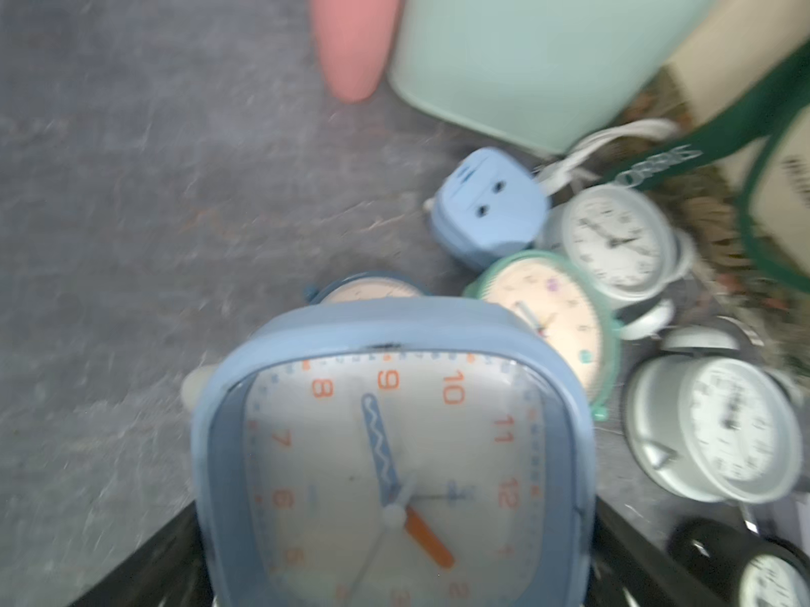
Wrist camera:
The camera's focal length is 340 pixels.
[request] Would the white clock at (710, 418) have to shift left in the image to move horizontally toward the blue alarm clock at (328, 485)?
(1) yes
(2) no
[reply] 1
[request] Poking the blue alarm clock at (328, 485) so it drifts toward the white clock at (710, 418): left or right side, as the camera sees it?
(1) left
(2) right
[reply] 1
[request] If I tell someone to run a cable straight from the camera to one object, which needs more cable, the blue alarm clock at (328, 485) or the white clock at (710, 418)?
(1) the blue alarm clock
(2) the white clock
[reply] 2
